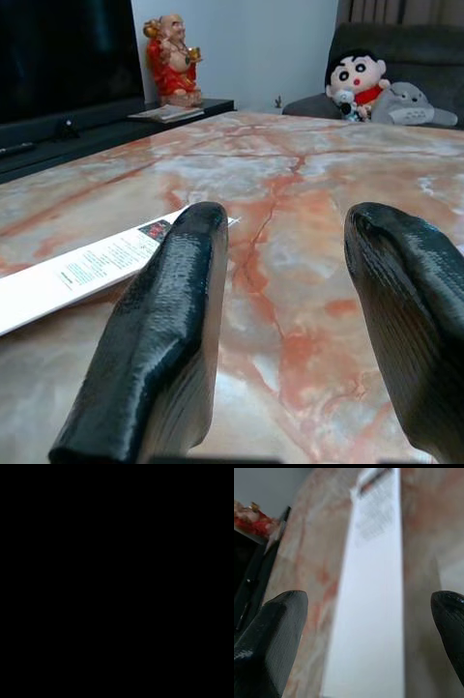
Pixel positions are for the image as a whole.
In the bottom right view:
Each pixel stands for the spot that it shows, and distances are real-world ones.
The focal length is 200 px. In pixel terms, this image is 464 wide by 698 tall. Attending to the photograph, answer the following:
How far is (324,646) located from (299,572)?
0.636 feet

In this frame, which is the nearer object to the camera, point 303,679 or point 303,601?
point 303,601

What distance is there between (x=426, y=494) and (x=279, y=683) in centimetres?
20.6

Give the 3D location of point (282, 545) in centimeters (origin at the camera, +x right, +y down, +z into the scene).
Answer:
(-20.0, -11.1, 58.3)

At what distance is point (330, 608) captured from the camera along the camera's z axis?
236 mm

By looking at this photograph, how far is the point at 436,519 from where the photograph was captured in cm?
17.0

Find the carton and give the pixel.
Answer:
[375, 577]

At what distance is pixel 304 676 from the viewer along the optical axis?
0.22m

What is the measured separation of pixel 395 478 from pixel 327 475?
1.390 ft

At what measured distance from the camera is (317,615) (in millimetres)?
251

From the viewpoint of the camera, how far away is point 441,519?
0.544ft

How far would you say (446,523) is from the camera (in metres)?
0.16

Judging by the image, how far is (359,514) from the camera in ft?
0.70

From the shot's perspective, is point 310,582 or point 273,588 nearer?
point 310,582

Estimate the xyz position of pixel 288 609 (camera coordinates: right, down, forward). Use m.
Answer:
(-0.023, 0.010, 0.074)

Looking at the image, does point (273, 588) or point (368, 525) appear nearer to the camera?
point (368, 525)

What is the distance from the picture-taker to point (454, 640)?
7.7cm

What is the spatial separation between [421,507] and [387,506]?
41mm
